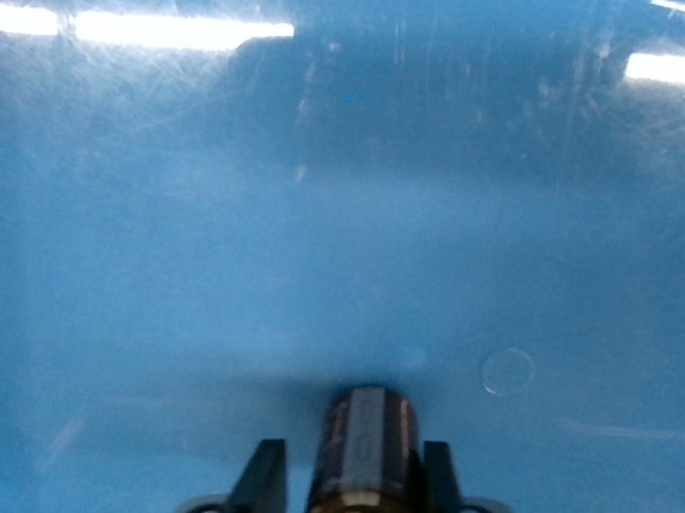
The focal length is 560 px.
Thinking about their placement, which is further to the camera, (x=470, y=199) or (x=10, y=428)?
(x=10, y=428)

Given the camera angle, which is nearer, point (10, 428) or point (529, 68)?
point (529, 68)

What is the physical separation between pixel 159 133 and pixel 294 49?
4.1 centimetres

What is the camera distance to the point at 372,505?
124mm

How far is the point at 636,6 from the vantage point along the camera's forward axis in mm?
134

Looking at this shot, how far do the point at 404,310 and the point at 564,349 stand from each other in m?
0.05

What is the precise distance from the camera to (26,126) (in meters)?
0.15

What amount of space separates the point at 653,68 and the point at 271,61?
9.7cm

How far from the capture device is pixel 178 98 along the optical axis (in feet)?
0.48

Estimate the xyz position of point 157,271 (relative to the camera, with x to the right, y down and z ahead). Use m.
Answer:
(-0.051, 0.004, 0.161)

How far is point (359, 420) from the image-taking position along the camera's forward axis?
15.1 cm

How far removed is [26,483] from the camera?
0.607 feet

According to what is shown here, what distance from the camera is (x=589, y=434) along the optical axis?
17.1 centimetres

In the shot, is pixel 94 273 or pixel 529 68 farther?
pixel 94 273

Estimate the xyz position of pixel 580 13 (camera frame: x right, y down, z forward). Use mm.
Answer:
(59, -60, 135)

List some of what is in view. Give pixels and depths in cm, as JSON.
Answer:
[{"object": "blue tray", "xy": [354, 218], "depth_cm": 15.3}, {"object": "capacitor", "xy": [365, 484], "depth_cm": 12.6}]

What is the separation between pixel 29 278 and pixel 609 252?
6.44 inches

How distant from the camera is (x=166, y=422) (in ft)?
0.58
